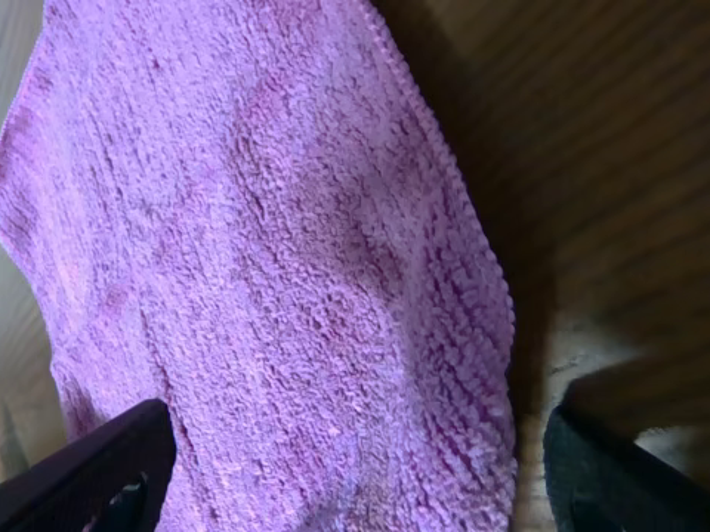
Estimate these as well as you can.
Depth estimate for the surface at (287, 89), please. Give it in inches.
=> 5.2
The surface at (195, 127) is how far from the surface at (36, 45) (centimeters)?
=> 17.8
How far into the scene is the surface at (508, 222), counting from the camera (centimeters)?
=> 9.4
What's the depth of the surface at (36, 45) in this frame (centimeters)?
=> 26.8
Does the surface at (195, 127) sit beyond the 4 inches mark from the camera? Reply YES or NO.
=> YES
